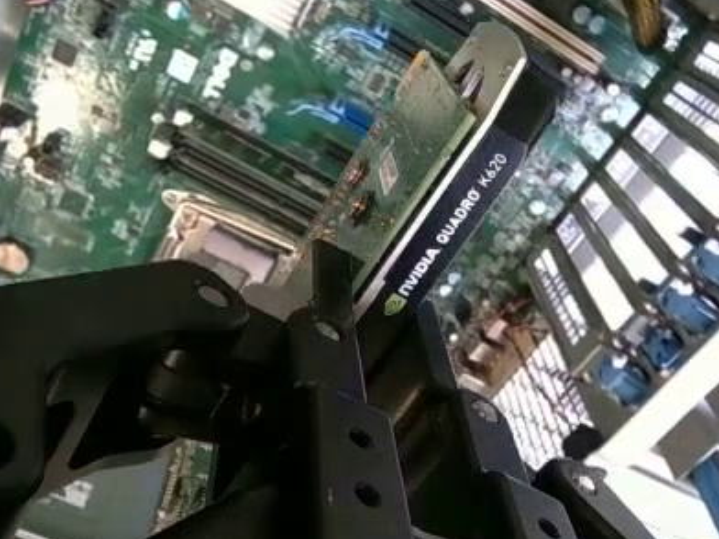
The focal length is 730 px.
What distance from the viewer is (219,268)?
1.345 feet

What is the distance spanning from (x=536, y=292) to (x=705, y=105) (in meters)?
0.118

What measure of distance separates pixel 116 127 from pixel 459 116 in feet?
0.937

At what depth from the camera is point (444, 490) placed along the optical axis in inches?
4.22

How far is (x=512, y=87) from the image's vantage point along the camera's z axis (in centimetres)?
12.6

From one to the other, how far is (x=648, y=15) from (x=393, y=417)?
0.748ft

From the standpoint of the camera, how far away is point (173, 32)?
1.164 feet

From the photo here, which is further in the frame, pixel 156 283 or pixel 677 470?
pixel 677 470

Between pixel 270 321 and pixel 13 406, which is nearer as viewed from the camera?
pixel 13 406

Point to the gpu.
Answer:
[453, 193]

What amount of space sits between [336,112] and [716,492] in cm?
32.6

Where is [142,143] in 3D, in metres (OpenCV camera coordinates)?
(-0.113, -0.065, 0.379)

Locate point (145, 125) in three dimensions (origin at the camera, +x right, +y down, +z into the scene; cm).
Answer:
(-11.0, -7.3, 37.5)

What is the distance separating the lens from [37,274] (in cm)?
41.4

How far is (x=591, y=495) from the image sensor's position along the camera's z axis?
109 mm

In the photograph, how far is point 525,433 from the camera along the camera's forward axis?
0.365 m

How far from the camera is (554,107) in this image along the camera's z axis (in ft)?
0.426
